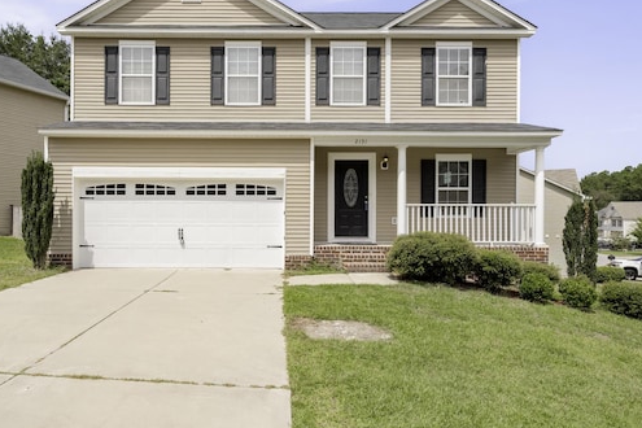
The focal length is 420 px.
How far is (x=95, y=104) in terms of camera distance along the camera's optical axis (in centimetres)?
1109

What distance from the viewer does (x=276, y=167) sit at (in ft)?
34.6

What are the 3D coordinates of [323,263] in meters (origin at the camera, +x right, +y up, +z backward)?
(0.05, -1.23, -10.47)

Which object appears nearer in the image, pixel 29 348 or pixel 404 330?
pixel 29 348

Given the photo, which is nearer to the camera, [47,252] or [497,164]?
[47,252]

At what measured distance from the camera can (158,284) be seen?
8.27m

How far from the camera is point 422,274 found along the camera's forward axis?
897 cm

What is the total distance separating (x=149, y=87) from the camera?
11.2m

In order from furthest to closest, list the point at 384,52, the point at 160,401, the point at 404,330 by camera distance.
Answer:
the point at 384,52 > the point at 404,330 > the point at 160,401

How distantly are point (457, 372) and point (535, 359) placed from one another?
1.23 metres

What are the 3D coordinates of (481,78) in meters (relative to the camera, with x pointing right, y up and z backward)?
(4.41, 3.74, -12.01)

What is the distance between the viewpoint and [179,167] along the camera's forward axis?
10256 millimetres

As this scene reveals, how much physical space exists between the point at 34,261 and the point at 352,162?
8342mm

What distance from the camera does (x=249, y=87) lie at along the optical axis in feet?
37.7

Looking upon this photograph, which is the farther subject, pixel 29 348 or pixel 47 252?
pixel 47 252

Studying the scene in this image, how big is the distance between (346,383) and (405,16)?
10627 mm

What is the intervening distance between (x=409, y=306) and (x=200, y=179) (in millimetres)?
6003

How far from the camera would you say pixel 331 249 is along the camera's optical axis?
1056 centimetres

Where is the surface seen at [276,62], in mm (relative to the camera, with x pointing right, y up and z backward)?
(-1222, 4136, -11541)

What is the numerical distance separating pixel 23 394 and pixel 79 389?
16.7 inches

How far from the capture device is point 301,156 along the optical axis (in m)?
10.6

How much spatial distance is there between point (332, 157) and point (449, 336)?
23.3 ft

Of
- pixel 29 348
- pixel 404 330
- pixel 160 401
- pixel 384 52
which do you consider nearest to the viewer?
pixel 160 401
